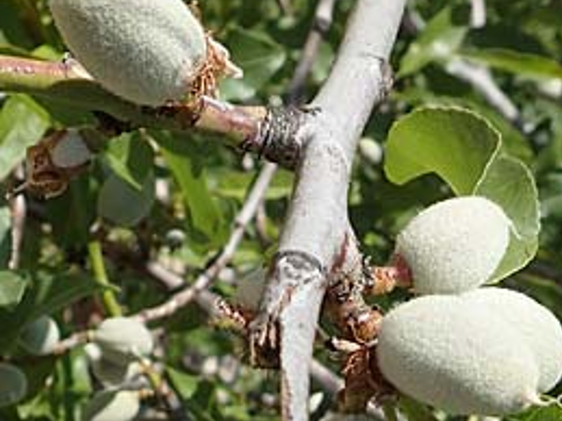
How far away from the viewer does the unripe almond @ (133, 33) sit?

347 millimetres

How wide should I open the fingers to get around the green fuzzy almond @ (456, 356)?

18 millimetres

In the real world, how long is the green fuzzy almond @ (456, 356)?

25 millimetres

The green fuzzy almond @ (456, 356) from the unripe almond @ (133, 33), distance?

71 millimetres

